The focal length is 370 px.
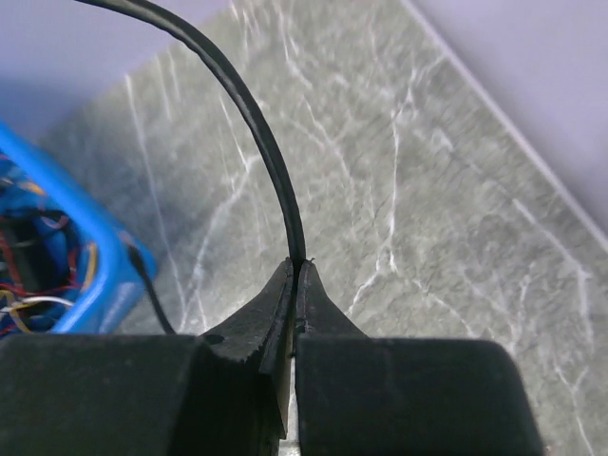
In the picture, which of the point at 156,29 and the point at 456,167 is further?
the point at 156,29

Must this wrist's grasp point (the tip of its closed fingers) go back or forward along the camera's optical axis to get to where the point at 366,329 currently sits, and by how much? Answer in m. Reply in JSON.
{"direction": "forward", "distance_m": 0.238}

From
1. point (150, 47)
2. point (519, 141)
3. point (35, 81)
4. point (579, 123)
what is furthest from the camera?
point (150, 47)

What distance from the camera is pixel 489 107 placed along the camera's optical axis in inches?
15.75

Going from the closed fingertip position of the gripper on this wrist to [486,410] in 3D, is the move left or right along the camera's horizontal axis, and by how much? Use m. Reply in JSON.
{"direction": "right", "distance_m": 0.019}

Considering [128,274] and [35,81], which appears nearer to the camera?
[128,274]

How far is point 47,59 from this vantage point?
406 mm

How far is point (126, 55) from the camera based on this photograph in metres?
0.455

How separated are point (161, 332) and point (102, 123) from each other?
27.5 cm

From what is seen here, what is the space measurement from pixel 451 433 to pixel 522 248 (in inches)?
15.79

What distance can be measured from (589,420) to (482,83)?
35.0 centimetres

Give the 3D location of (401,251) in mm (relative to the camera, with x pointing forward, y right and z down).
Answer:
(393, 95, 27)

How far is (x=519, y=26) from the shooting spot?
14.68 inches

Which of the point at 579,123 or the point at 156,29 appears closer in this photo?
the point at 579,123

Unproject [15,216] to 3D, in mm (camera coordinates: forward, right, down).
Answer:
(414, -330, -11)

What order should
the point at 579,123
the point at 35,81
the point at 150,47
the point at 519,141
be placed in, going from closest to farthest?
the point at 579,123 < the point at 519,141 < the point at 35,81 < the point at 150,47

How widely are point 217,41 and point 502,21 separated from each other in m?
0.325

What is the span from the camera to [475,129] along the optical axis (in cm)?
39.9

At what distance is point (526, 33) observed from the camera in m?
0.371

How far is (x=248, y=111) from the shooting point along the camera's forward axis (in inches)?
5.11

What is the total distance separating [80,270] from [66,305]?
0.042 m

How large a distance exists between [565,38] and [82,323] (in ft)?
1.700

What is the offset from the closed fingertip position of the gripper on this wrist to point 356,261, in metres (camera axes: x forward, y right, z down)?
(0.250, 0.054, 0.020)

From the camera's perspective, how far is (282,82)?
44.2cm

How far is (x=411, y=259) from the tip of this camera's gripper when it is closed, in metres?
0.265

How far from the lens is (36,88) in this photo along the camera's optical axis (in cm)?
42.8

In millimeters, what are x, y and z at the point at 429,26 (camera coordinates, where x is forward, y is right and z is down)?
(422, 135, -228)
